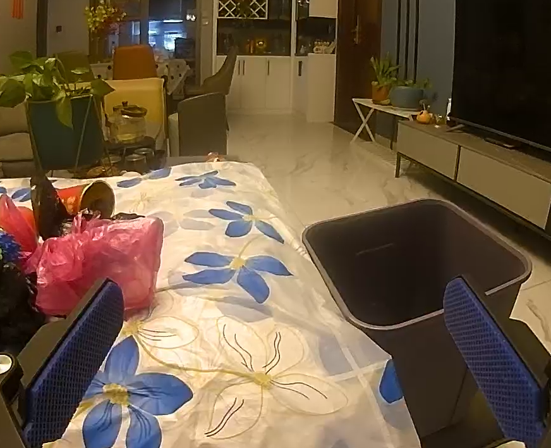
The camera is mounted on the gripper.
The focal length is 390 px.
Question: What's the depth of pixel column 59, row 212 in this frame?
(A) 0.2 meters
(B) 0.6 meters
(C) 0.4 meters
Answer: C

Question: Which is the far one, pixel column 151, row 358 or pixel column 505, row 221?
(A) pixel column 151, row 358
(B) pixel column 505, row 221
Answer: B

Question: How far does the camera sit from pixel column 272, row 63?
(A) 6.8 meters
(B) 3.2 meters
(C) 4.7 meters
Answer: C

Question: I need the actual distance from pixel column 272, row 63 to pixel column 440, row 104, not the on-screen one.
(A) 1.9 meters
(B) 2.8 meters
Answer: B

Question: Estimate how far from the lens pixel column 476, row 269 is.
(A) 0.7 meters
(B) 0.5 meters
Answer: B

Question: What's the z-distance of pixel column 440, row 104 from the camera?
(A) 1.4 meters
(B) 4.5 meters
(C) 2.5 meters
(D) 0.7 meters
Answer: C

